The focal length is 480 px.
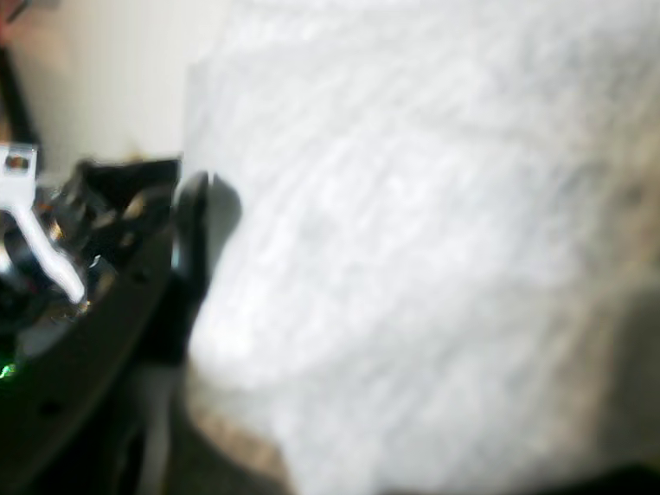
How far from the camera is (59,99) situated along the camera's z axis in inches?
28.19

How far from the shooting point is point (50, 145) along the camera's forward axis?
80.6cm

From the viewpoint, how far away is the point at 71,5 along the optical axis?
0.621 meters

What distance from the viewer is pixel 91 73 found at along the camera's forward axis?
57.3cm

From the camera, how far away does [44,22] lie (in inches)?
29.66

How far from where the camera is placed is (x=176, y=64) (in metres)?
0.389

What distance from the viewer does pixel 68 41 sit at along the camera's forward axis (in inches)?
25.47

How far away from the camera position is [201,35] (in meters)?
0.354

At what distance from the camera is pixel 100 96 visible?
1.827ft
